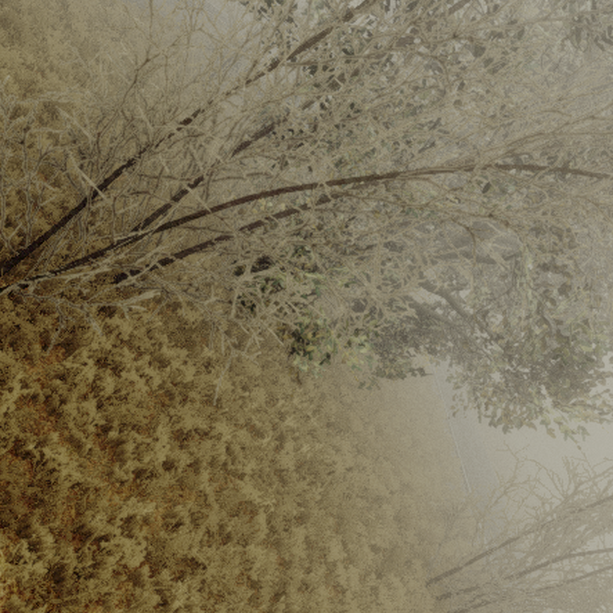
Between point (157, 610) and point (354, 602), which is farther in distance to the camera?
point (354, 602)

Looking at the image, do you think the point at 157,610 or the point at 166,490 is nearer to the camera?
the point at 157,610

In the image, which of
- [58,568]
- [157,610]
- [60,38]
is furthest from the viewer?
[60,38]

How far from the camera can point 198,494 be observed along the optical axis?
7348mm

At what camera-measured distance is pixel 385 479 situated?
1444cm

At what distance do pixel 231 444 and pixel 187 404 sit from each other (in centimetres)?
137

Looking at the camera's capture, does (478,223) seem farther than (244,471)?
Yes

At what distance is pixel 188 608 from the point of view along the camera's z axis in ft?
19.9

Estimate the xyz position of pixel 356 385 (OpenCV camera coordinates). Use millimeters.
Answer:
(1794, 2857, 16284)

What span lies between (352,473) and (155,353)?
6409mm

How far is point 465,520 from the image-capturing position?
18.6 m

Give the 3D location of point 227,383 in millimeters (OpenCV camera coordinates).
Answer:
(-1617, 1575, 9039)

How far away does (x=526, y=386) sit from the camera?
10.4 m

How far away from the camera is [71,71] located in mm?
10627

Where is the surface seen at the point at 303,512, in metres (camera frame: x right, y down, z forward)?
(-0.07, 4.43, 9.70)

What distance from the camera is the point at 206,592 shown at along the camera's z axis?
626cm

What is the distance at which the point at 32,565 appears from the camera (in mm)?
4796

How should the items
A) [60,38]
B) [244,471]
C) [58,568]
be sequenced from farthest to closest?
[60,38] → [244,471] → [58,568]

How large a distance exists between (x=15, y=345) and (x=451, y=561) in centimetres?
1550

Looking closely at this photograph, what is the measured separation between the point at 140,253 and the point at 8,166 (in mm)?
3757

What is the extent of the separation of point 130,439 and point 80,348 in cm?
154

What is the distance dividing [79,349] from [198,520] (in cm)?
318

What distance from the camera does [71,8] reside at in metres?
12.1
